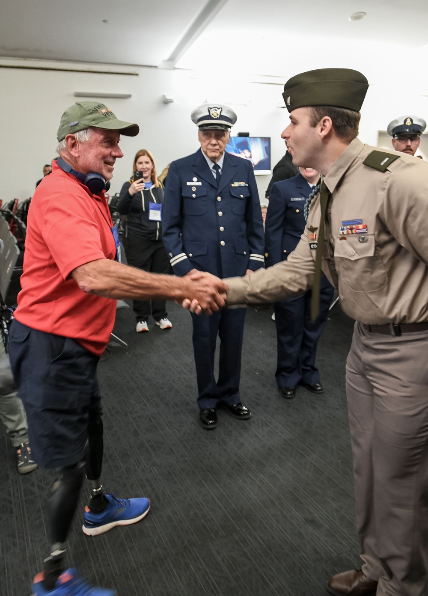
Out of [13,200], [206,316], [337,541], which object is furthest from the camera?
[13,200]

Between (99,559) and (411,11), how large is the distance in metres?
8.50

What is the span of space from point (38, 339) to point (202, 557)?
109 cm

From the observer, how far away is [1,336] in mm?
2270

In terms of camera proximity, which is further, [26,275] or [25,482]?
[25,482]

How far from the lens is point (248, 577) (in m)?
1.61

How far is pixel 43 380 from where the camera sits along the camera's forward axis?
4.52 ft

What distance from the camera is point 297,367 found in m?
3.03

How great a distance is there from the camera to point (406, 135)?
3.77 m

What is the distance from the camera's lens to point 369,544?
1443 millimetres

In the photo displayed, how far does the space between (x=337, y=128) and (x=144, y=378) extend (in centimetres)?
252

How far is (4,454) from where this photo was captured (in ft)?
8.03

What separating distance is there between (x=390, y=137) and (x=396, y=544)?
38.2ft

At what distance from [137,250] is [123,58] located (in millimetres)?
5758

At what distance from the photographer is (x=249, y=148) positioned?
9.61 m

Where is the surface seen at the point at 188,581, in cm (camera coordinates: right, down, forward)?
(-10, 106, 161)

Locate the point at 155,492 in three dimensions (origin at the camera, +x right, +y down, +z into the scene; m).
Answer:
(-0.29, 0.95, 2.10)

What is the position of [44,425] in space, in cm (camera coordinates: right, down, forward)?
(-54, 41, 138)

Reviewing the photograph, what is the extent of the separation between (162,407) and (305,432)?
0.96m

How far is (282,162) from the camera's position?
467 cm

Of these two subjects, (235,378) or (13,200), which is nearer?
(235,378)

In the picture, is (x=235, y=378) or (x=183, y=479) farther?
(x=235, y=378)

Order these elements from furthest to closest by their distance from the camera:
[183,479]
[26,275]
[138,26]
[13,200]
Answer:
[13,200] → [138,26] → [183,479] → [26,275]
